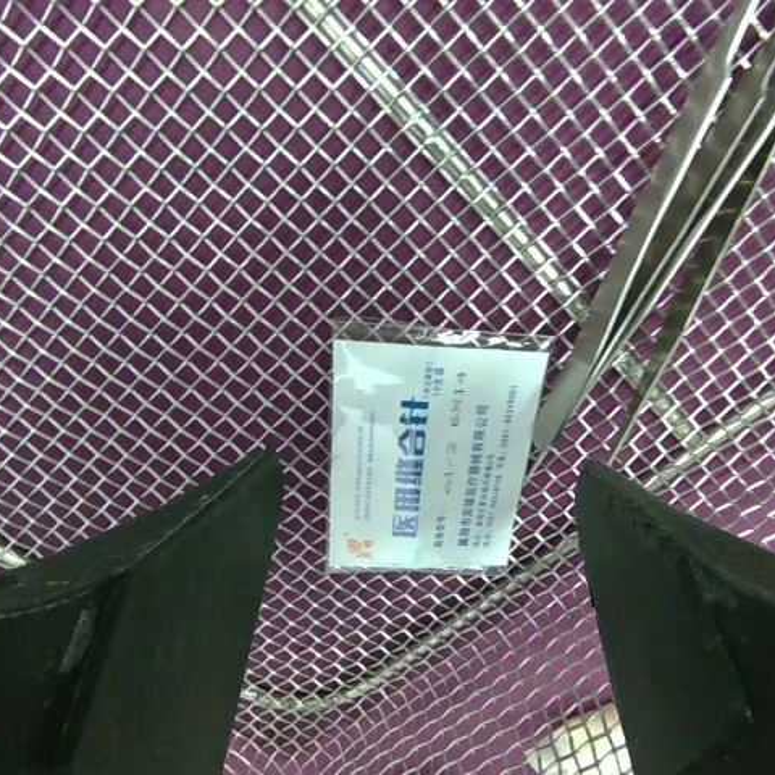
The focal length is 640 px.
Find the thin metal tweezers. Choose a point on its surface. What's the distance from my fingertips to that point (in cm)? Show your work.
Where the fingertips would meet: pixel (424, 472), depth ≈ 14.9 cm
Thin metal tweezers: pixel (722, 144), depth ≈ 12.1 cm
Forward = object depth - fingertip depth = 12.1 - 14.9 = -2.8 cm
Right of the fingertips ≈ 5.8 cm
Down from the fingertips ≈ -6.7 cm
Straight-line distance = sqrt(forward^2 + right^2 + down^2) = sqrt((-2.8)^2 + 5.8^2 + (-6.7)^2) = 9.3 cm
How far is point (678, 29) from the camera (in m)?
0.118
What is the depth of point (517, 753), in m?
0.217
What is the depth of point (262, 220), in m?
0.131
